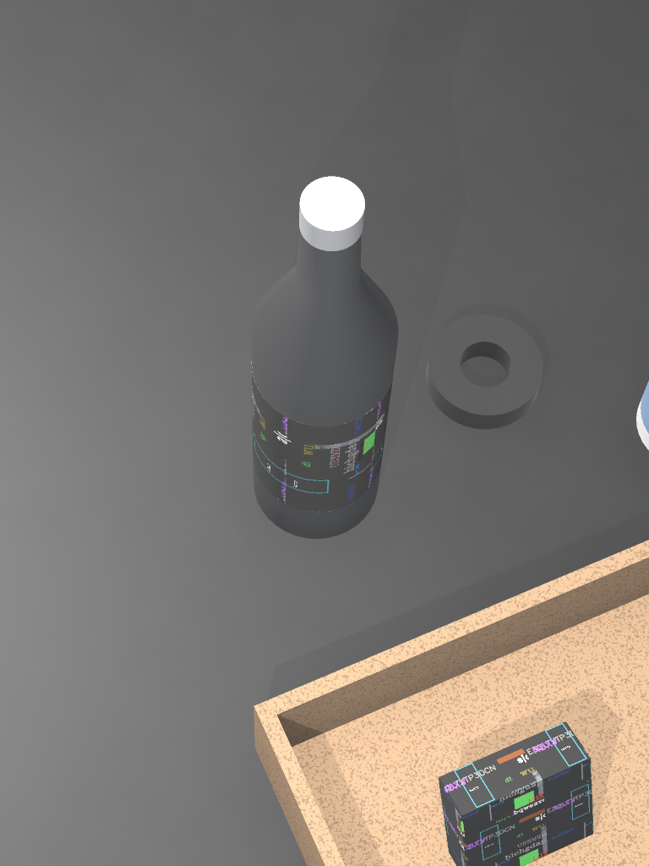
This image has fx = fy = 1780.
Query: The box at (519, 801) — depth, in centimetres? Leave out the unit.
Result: 93
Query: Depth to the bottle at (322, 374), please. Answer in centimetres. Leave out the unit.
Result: 89
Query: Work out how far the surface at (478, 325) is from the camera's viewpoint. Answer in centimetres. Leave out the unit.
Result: 112
